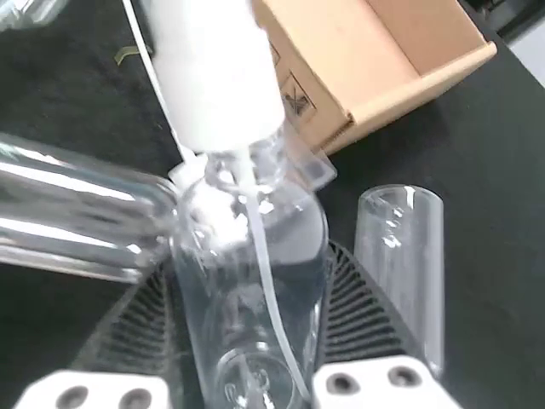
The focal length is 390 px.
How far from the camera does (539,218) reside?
0.924 feet

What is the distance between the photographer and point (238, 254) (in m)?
0.10

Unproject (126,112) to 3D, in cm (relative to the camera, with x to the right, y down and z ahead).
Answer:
(-6.3, -3.9, 17.5)

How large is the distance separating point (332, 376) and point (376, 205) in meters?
0.12

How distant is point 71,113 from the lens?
0.542 ft

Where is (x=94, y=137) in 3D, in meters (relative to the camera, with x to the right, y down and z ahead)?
(-0.074, -0.026, 0.166)

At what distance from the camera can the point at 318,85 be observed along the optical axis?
0.542ft

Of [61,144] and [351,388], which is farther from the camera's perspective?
[61,144]

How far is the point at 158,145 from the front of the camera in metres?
0.18

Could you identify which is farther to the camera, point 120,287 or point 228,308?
point 120,287

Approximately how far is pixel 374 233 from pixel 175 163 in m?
0.10

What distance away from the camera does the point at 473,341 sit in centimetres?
21.5

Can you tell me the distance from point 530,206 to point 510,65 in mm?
138

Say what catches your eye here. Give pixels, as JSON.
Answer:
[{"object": "clear bottle", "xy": [248, 265]}]

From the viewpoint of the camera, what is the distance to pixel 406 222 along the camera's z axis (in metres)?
0.18

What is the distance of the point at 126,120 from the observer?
0.17 m

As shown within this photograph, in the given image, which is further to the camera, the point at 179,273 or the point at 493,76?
the point at 493,76

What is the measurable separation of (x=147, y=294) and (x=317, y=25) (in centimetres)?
20.7
